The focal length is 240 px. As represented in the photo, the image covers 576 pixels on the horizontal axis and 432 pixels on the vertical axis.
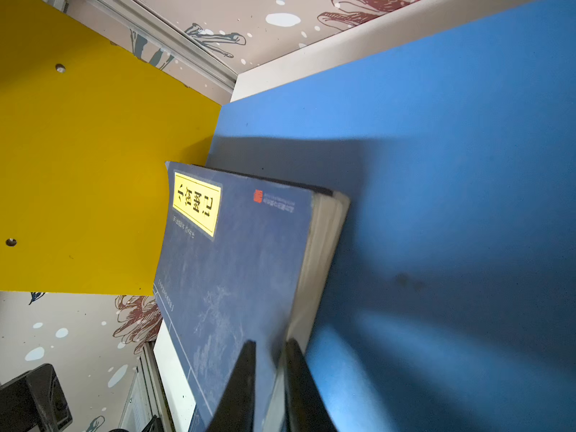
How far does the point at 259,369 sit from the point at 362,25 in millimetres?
401

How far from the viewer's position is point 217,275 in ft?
0.46

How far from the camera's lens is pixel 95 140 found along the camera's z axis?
18.8cm

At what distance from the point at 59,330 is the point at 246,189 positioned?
714 mm

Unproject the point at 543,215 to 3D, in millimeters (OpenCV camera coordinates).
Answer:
(69, 0, 71)

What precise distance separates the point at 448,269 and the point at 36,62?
10.69 inches

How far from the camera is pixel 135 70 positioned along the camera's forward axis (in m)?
0.20

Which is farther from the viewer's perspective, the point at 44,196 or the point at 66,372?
the point at 66,372

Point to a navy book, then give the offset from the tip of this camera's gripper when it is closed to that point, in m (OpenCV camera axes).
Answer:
[235, 262], offset (-0.020, -0.026, 0.034)

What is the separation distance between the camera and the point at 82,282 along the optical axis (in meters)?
0.20

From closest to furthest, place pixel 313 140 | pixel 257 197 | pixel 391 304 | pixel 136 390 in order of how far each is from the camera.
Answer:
pixel 391 304 < pixel 257 197 < pixel 313 140 < pixel 136 390

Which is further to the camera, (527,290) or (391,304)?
(391,304)

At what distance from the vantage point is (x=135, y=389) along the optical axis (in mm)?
640

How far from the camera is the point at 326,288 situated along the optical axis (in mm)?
116

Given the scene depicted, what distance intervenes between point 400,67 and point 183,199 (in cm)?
17.1

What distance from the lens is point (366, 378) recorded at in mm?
96

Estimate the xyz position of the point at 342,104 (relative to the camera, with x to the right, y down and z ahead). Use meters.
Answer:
(0.029, -0.055, 0.131)

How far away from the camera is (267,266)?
10.9 cm
